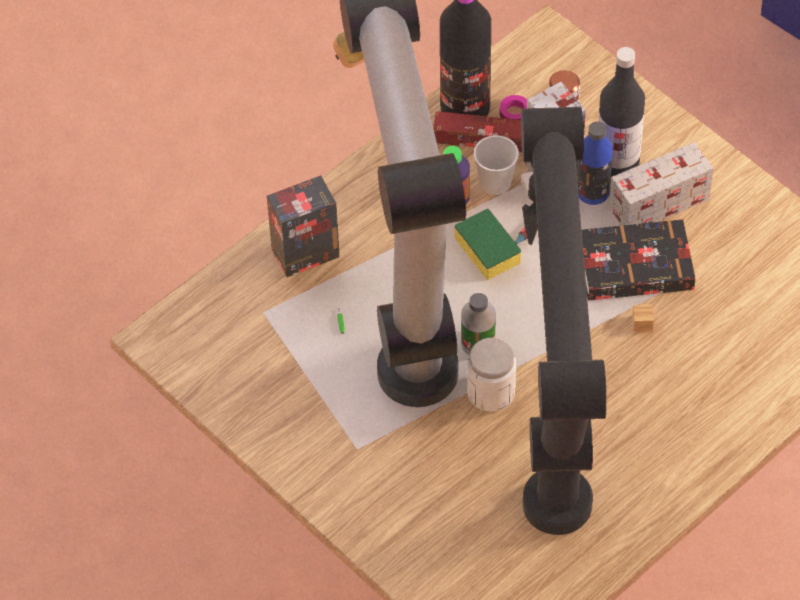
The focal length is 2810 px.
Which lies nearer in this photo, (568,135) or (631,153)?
(568,135)

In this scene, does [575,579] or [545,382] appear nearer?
[545,382]

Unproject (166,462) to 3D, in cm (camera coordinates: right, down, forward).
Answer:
(-45.6, 31.7, 548.8)

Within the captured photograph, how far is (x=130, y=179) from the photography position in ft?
19.286

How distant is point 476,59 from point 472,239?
1.014 ft

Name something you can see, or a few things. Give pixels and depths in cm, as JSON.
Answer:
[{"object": "bottle", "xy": [623, 113], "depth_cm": 468.2}]

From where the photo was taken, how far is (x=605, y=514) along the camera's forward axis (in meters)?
4.469

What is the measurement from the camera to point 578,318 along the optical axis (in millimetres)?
4058

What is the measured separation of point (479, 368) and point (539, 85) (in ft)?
2.249

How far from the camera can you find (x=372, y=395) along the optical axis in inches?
181.18

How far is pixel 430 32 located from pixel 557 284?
2071mm

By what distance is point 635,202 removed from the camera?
4704 mm

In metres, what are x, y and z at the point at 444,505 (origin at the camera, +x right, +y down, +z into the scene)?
(0.071, 0.328, 4.484)

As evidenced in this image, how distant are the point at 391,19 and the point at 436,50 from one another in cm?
166.1

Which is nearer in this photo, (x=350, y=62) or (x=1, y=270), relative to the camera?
(x=350, y=62)

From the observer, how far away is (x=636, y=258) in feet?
15.442

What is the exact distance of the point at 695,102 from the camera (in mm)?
5968

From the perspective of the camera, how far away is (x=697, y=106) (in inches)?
234.71
